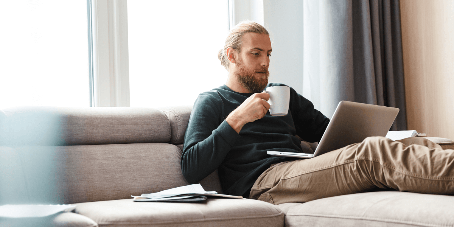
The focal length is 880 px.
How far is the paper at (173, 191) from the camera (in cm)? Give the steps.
Opposite edges: (142, 197), (214, 191)
Real size ~ 22.5 cm
Size in pixels = sqrt((214 - 142)**2 + (197 - 191)**2) = 72 px
Depth = focal length * real size / size in pixels = 880 * 22.5 / 72 = 275.0 cm
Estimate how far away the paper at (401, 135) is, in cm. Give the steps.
Opposite edges: (385, 136), (414, 134)
Real size ~ 10.5 cm
Size in pixels = sqrt((414 - 385)**2 + (136 - 134)**2) = 29 px
Depth = focal length * real size / size in pixels = 880 * 10.5 / 29 = 318.6 cm
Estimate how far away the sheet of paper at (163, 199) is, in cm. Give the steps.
Opposite edges: (133, 199), (201, 199)
Real size ~ 20.3 cm
Size in pixels = 201 - 133 = 68 px
Depth = focal length * real size / size in pixels = 880 * 20.3 / 68 = 262.7 cm
